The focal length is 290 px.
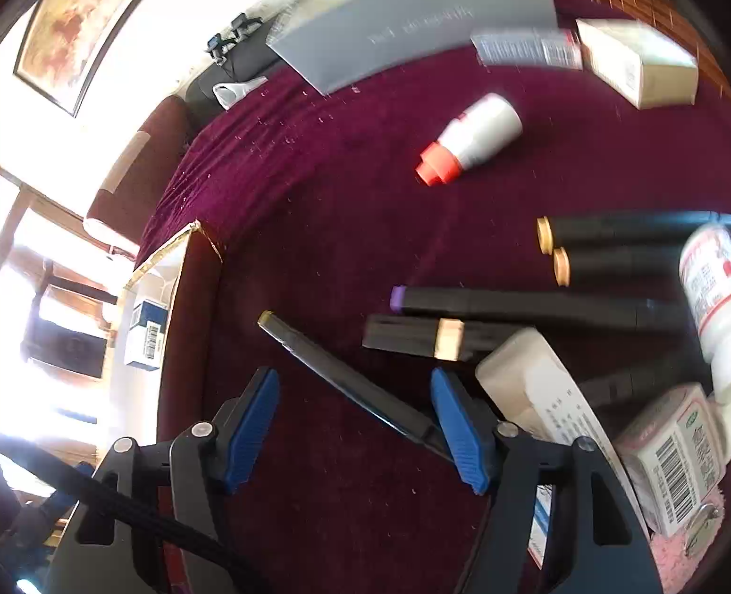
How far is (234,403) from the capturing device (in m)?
0.09

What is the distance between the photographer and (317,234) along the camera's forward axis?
0.628 ft

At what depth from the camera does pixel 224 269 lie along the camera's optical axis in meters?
0.24

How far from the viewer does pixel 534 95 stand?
14.5 centimetres

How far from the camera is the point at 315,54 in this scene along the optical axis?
217mm

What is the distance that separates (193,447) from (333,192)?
182 millimetres

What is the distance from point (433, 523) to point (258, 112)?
1.634ft

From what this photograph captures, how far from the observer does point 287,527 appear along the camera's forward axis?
0.407ft

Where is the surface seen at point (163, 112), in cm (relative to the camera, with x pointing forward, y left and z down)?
(111.6, 114.1, -107.3)

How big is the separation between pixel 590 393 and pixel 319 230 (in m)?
0.18

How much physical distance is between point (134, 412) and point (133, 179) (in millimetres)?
1325

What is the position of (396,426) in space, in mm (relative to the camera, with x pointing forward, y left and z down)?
(106, -12, 51)

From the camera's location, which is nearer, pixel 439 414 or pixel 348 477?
pixel 439 414

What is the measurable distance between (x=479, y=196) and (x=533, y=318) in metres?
0.08

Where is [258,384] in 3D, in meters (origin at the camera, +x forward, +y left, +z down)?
(0.098, 0.039, 0.032)

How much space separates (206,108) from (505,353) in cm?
169.4

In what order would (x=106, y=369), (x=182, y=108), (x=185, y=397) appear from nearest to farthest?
1. (x=185, y=397)
2. (x=106, y=369)
3. (x=182, y=108)

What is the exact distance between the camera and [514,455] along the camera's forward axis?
0.06 m

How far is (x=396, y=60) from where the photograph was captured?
22.6 centimetres

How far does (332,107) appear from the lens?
25.4 centimetres

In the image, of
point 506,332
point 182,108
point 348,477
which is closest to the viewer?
point 506,332

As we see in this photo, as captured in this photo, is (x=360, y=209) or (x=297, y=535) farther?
(x=360, y=209)

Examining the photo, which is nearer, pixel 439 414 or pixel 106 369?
pixel 439 414
